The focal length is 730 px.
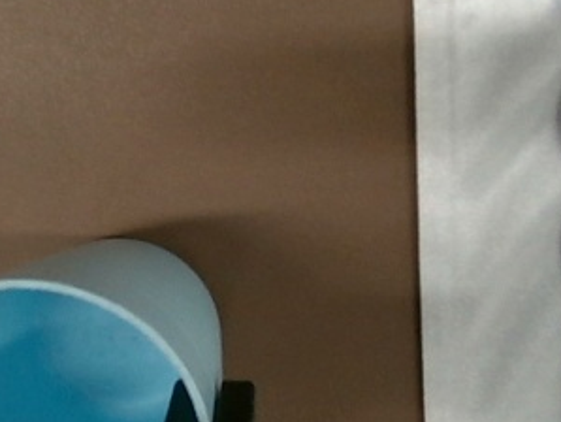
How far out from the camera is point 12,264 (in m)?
0.214

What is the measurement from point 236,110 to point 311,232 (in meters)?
0.041

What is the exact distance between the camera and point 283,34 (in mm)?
200

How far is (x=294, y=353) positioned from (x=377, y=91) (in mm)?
81

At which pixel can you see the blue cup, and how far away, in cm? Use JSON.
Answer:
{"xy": [10, 415], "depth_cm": 19.6}

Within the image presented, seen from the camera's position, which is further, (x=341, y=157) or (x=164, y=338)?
(x=341, y=157)

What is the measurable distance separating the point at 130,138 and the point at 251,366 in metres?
0.076

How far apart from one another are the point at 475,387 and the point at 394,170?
70 mm

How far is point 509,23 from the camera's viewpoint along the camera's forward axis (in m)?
0.199

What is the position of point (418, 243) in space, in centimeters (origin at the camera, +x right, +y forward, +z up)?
(4.0, 21.3, -0.9)

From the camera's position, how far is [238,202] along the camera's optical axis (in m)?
0.210

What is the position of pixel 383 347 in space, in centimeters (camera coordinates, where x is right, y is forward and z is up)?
(3.0, 21.9, -4.0)

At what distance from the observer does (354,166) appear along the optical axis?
208 millimetres

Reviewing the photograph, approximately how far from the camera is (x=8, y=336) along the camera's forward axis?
0.201 m

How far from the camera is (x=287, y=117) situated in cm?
20.5

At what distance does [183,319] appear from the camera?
6.49 inches

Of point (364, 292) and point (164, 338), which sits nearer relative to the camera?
point (164, 338)
